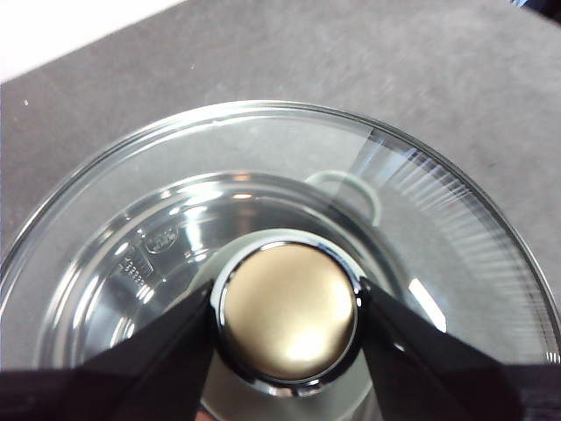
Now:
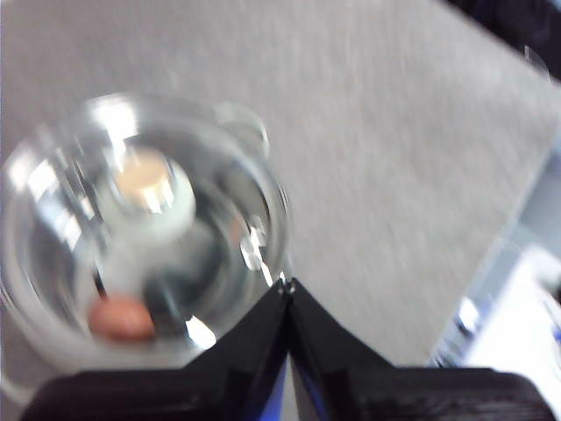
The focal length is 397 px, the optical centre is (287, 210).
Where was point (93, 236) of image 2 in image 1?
hidden
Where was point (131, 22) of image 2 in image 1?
[210, 56]
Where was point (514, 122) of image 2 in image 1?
out of view
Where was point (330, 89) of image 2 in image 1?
[434, 123]
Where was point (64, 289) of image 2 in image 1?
hidden
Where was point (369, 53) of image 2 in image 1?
[477, 79]
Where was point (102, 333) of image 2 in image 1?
out of view
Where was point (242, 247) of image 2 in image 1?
hidden
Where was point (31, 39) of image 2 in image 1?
[106, 79]
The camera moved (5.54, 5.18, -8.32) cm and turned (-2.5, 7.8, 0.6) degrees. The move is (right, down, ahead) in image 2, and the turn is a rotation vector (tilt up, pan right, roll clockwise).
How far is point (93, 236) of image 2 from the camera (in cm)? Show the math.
Match in image 1: hidden, so can't triangulate
Depth ≈ 40.9 cm
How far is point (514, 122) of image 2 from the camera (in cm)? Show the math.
Match in image 1: out of view, so can't triangulate
Depth ≈ 69.0 cm
